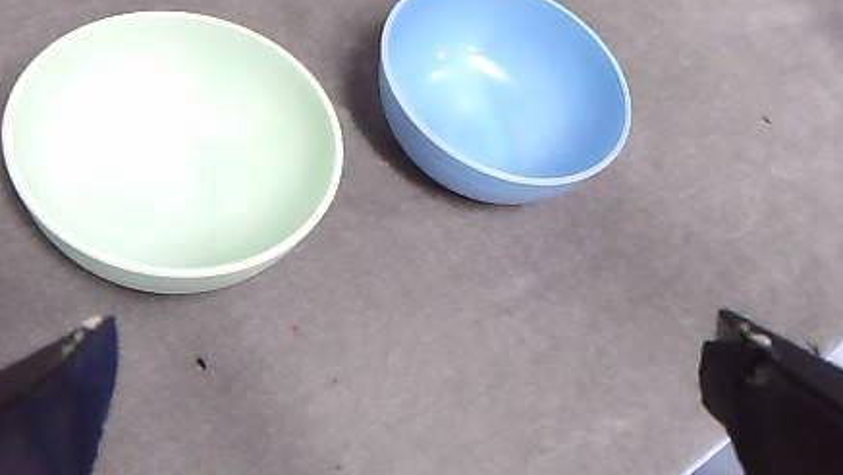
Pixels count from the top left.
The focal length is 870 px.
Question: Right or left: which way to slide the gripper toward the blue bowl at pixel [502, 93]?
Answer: Easy: right.

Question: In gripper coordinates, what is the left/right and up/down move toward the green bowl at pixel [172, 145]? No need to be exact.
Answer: Move the gripper 0.12 m to the left and 0.07 m down.

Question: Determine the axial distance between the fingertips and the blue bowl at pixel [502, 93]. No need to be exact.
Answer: It's 0.37 m.

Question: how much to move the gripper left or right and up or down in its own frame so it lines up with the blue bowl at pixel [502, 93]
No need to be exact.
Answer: The in-plane displacement from the gripper axis to the blue bowl at pixel [502, 93] amounts to 0.05 m to the right and 0.07 m down.

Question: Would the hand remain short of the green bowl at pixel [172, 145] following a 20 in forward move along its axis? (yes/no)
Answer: No.

